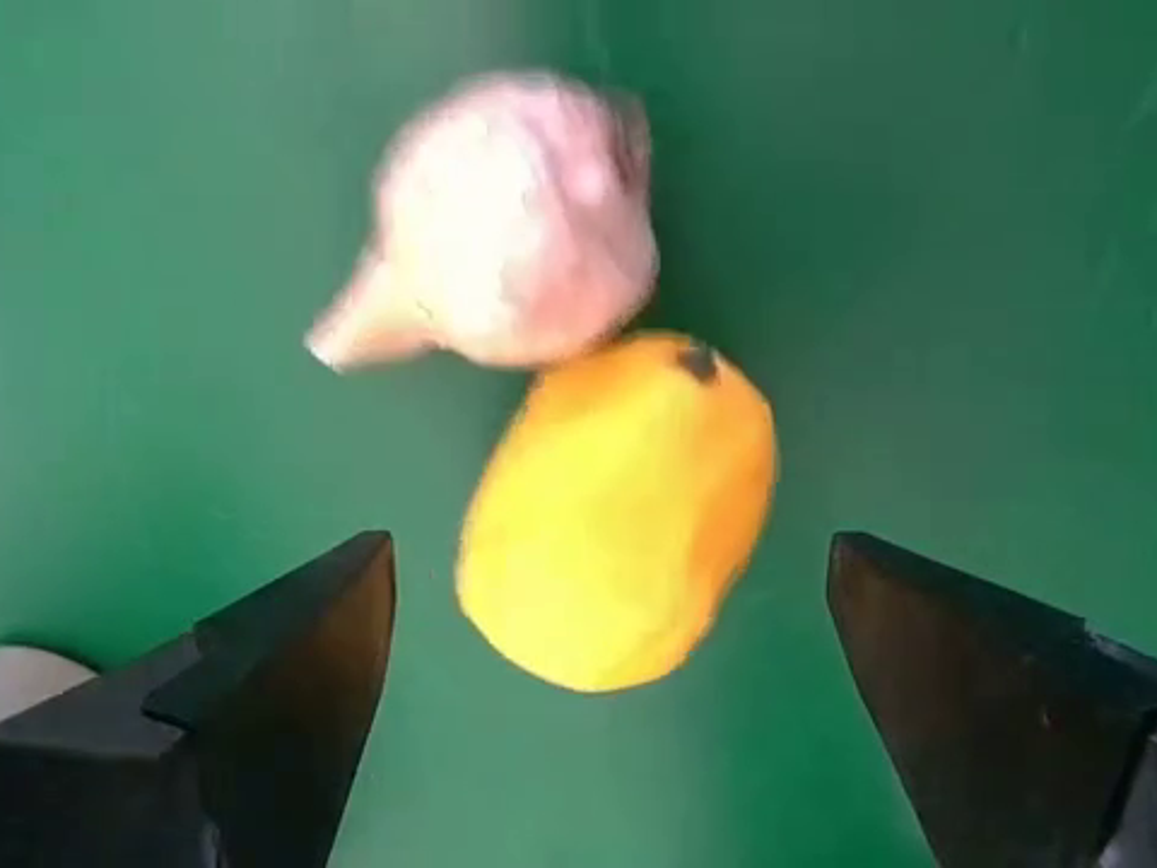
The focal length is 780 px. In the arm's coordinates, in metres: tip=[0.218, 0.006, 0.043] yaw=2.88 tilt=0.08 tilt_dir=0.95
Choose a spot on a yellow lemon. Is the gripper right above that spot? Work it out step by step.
Yellow lemon: pixel (618, 512)
Where the gripper would land: (620, 550)
Offset right in the image ≈ -0.001 m
Offset up in the image ≈ 0.006 m
Image right, in the arm's axes = (cos(yaw), sin(yaw)) = (cos(2.88), sin(2.88)) = (-0.966, 0.259)
Image up, in the arm's axes = (-sin(yaw), cos(yaw)) = (-0.259, -0.966)
Move = offset right × image right + offset up × image up = -0.001 × (-0.966, 0.259) + 0.006 × (-0.259, -0.966) = (-0.001, -0.006) m
Target = tip + move = (0.218, 0.006) + (-0.001, -0.006) = (0.217, 0.000) m
Distance to move = √((-0.001)² + (-0.006)²) = 0.006 m
Lined up (within 0.02 m)? 0.006 < 0.02, so yes
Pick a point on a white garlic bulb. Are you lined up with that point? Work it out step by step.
White garlic bulb: pixel (497, 230)
Where the gripper would land: (620, 550)
Offset right in the image ≈ -0.018 m
Offset up in the image ≈ 0.045 m
Image right, in the arm's axes = (cos(yaw), sin(yaw)) = (cos(2.88), sin(2.88)) = (-0.966, 0.259)
Image up, in the arm's axes = (-sin(yaw), cos(yaw)) = (-0.259, -0.966)
Move = offset right × image right + offset up × image up = -0.018 × (-0.966, 0.259) + 0.045 × (-0.259, -0.966) = (0.006, -0.048) m
Target = tip + move = (0.218, 0.006) + (0.006, -0.048) = (0.224, -0.042) m
Distance to move = √(0.006² + (-0.048)²) = 0.048 m
Lined up (within 0.02 m)? 0.048 ≥ 0.02, so no
